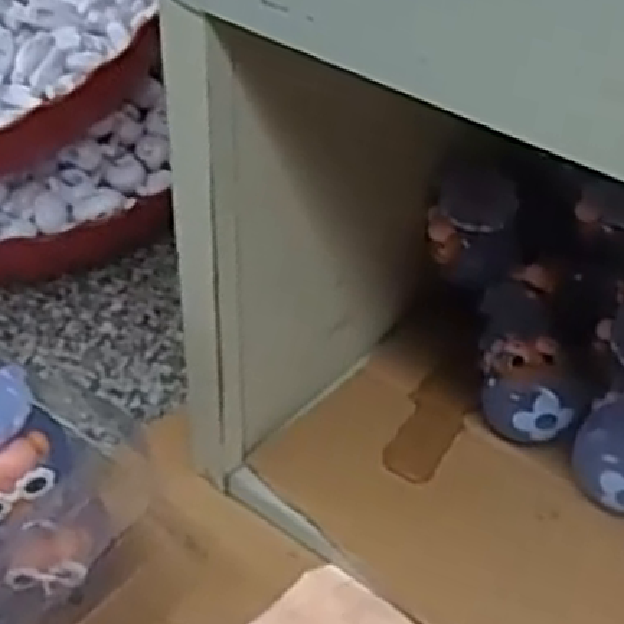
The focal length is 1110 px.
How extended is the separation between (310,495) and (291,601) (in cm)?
4.2

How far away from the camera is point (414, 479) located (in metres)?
0.453

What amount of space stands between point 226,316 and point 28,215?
173 millimetres

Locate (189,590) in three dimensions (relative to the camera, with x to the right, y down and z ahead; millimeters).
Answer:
(-46, 105, 432)

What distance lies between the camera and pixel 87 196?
54.0cm

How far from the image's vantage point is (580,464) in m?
0.434

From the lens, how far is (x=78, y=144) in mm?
548

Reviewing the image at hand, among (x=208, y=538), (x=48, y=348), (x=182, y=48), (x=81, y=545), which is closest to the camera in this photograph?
(x=182, y=48)

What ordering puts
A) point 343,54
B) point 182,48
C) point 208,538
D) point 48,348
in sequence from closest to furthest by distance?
point 343,54 < point 182,48 < point 208,538 < point 48,348

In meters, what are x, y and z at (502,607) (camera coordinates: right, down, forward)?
(0.070, 0.108, 0.414)

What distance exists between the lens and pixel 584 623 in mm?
406

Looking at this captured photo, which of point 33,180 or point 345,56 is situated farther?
point 33,180

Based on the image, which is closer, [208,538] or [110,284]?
[208,538]

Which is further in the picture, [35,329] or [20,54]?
[35,329]

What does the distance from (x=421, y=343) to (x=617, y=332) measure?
0.305 ft

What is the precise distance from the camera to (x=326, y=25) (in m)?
0.286

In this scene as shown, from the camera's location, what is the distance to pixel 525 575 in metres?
0.422

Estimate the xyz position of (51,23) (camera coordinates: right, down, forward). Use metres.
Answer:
(-0.119, -0.131, 0.504)

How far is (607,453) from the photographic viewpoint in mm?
426

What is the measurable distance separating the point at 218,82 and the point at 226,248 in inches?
2.64

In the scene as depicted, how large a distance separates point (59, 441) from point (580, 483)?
199 millimetres

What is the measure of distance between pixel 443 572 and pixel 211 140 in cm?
18.9

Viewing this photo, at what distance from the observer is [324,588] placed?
42.6cm
